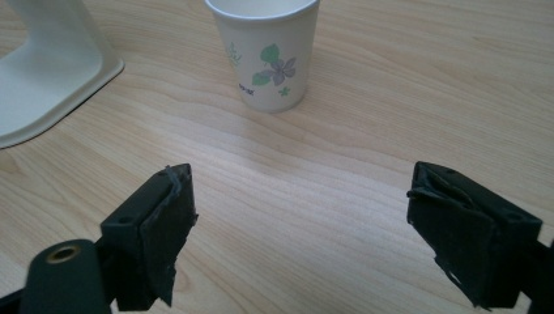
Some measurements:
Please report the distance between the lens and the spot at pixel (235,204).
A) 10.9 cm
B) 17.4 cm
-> B
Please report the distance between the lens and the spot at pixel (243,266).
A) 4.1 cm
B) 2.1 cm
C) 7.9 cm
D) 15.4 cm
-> D
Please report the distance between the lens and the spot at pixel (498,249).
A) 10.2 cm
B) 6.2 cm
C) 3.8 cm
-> B
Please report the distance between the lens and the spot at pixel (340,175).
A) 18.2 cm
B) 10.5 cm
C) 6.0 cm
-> A
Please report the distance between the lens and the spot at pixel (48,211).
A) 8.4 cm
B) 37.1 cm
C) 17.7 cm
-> C
